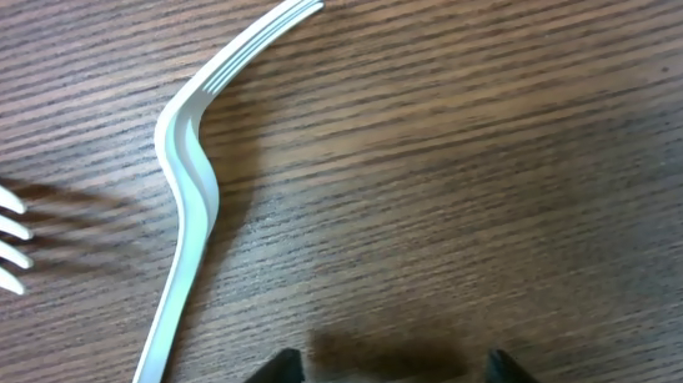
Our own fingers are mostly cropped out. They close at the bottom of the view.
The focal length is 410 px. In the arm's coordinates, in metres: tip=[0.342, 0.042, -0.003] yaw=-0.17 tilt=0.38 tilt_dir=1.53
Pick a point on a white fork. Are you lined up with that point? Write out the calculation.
White fork: pixel (19, 231)
Spot straight below the gripper: (394, 353)
Offset right in the picture: about -0.095 m
Offset up in the picture: about 0.030 m
Picture right, in the arm's axes = (cos(yaw), sin(yaw)) = (cos(-0.17), sin(-0.17)) = (0.986, -0.169)
Picture up, in the arm's axes = (-sin(yaw), cos(yaw)) = (0.169, 0.986)
Move = offset right * picture right + offset up * picture up = -0.095 * (0.986, -0.169) + 0.030 * (0.169, 0.986) = (-0.089, 0.046) m
New position = tip + move = (0.342, 0.042) + (-0.089, 0.046) = (0.253, 0.088) m
Distance to move = sqrt((-0.089)^2 + 0.046^2) = 0.100 m
Lined up (within 0.02 m)? 0.100 >= 0.02, so no
